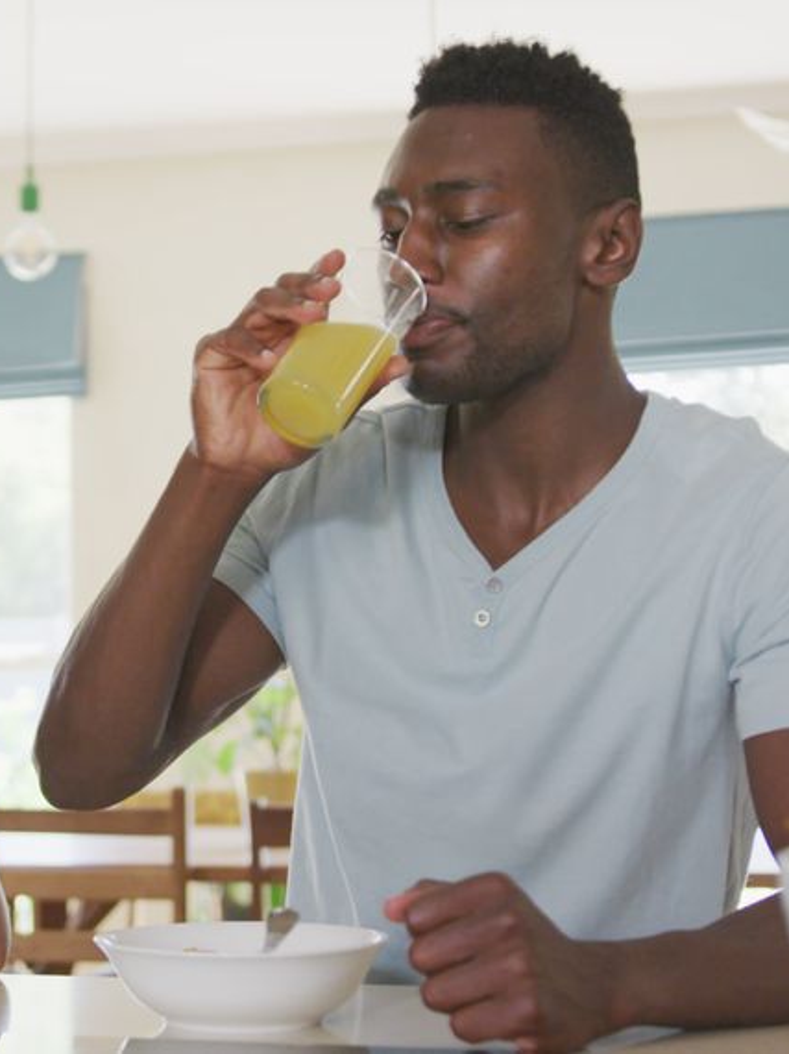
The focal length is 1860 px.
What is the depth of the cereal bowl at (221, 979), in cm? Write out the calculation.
Edge pixels: (95, 945), (383, 945)
Real size ≈ 15.8 cm
Size in pixels = 383 - 95 = 288 px
Depth = focal length * real size / size in pixels = 1860 * 15.8 / 288 = 102.0 cm
